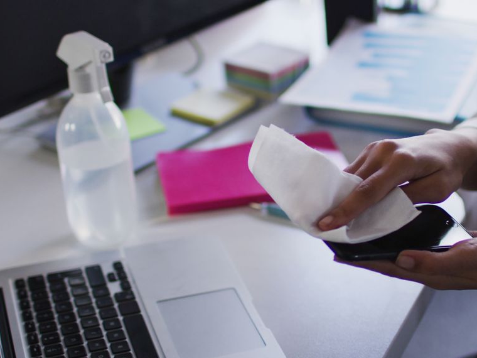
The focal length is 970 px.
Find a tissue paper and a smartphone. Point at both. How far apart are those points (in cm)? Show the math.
Tissue paper: at (320, 188), depth ~ 78.6 cm
Smartphone: at (408, 237), depth ~ 82.3 cm
Difference in the image plane ~ 8.6 cm
Depth difference = 82.3 - 78.6 = 3.7 cm
Distance = sqrt(difference in the image plane**2 + depth difference**2) = sqrt(8.6**2 + 3.7**2) = 9.4 cm
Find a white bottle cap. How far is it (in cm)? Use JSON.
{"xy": [86, 63], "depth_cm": 86.6}
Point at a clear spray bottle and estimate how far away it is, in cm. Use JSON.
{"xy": [95, 149], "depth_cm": 91.5}
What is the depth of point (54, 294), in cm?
84.9
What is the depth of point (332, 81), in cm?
119.9
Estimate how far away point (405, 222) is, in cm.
80.8
